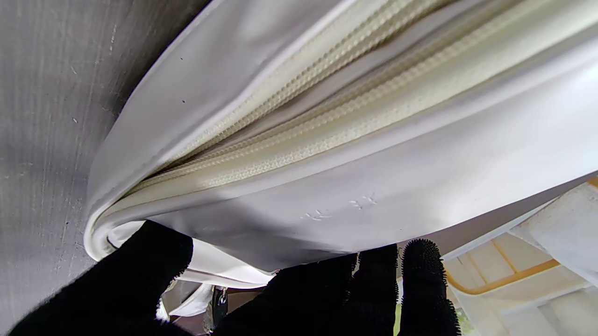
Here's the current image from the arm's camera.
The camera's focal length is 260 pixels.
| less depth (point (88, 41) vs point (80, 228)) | Point (88, 41). |
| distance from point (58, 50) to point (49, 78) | 1.5 cm. |
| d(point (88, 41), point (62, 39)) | 0.8 cm. |
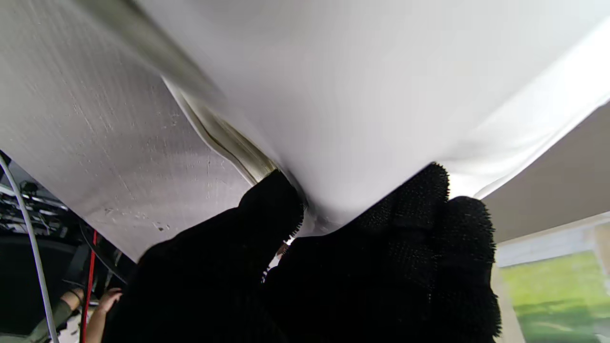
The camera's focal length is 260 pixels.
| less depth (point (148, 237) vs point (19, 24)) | Point (19, 24). |
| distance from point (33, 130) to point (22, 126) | 0.6 cm. |
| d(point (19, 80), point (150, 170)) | 10.2 cm. |
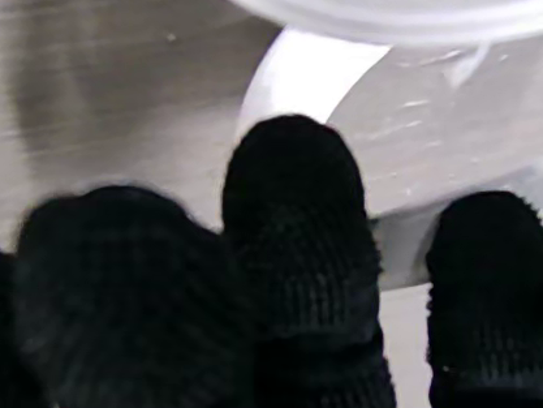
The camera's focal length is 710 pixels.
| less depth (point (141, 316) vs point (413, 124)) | Point (141, 316). |
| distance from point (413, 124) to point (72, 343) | 12.3 cm. |
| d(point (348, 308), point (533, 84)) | 10.8 cm. |
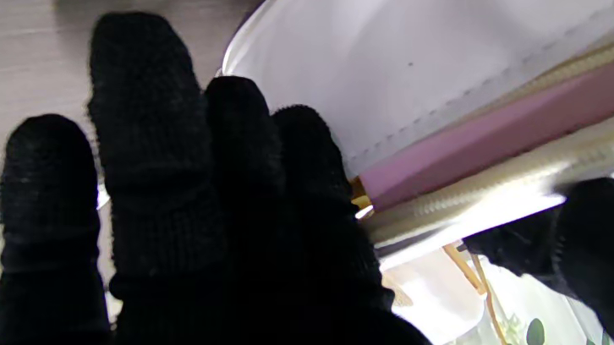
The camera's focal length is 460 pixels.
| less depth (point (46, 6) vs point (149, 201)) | Point (149, 201). |
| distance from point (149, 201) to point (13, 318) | 3.7 cm. |
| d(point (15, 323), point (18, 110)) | 8.4 cm. |
